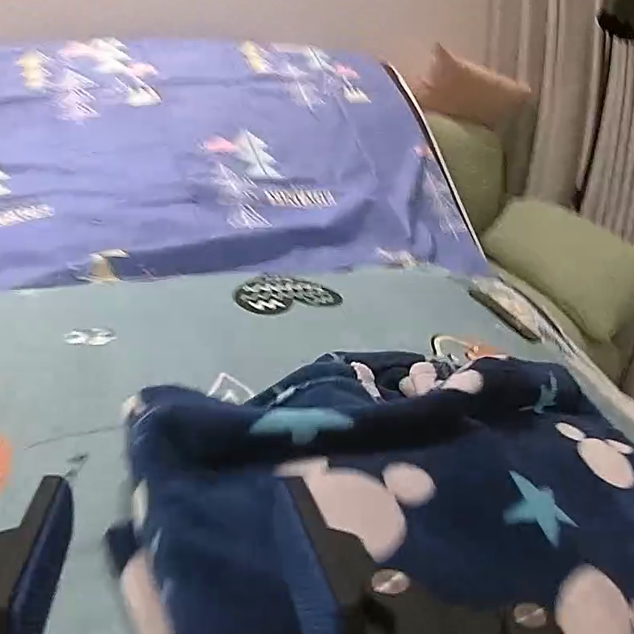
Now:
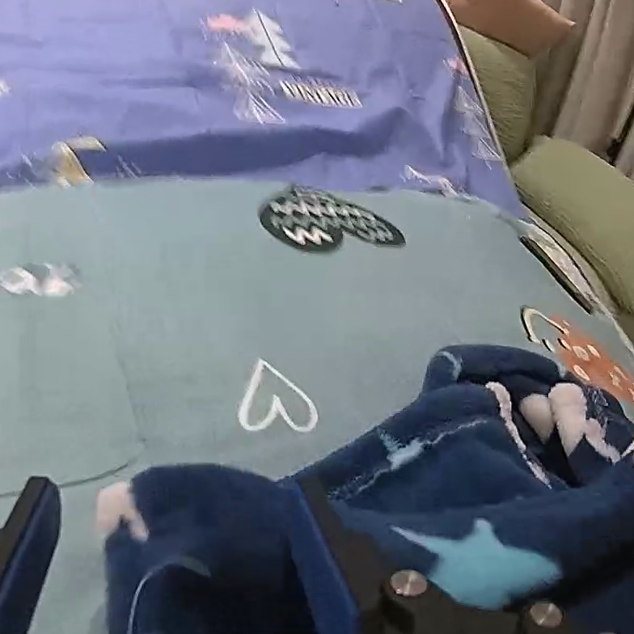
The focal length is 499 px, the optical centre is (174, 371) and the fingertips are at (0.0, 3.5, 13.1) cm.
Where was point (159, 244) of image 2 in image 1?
[165, 317]
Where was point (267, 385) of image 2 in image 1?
[226, 385]
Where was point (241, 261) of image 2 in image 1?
[217, 323]
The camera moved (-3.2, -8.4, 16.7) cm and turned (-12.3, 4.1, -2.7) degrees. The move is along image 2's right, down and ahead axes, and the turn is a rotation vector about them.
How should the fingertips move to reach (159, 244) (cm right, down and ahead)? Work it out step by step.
Match in image 1: (165, 317)
Lens distortion: small
Without the rotation = (165, 317) rotated by (12.3, -4.1, 2.7) degrees = (133, 203)
Disparity in y = 203 - 244 = -41 px
Pixels from centre = 203 - 371 = -168 px
Depth = (focal length * move down - pixels from centre * move ahead) / disparity = (499 * (-8.4) - (-168) * 16.7) / (-41) = (-4191.6 - (-2805.6)) / (-41) = -1386 / (-41) = 33.8 cm
Right of the camera: about -1.0 cm
Down from the camera: about -8.8 cm
From the fingertips = (right, down, depth) - fingertips = (-1.0, -8.8, 33.8) - (0.0, 3.5, 13.1) = (-1.0, -12.3, 20.7) cm
Is that point where the fingertips would close? no
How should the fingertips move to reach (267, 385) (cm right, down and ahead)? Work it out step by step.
Match in image 1: (226, 385)
Lens distortion: small
Without the rotation = (226, 385) rotated by (12.3, -4.1, 2.7) degrees = (192, 279)
Disparity in y = 279 - 385 = -106 px
Pixels from centre = 279 - 371 = -92 px
Depth = (focal length * move down - pixels from centre * move ahead) / disparity = (499 * (-8.4) - (-92) * 16.7) / (-106) = (-4191.6 - (-1536.4)) / (-106) = -2655.2 / (-106) = 25.0 cm
Right of the camera = (x - centre x) * depth / focal length = (267 - 174) * 25.0 / 499 = 4.7 cm
Down from the camera = (y - centre y) * depth / focal length = (385 - 371) * 25.0 / 499 = 0.7 cm
From the fingertips = (right, down, depth) - fingertips = (4.7, 0.7, 25.0) - (0.0, 3.5, 13.1) = (4.7, -2.8, 11.9) cm
Is that point where the fingertips would close? no
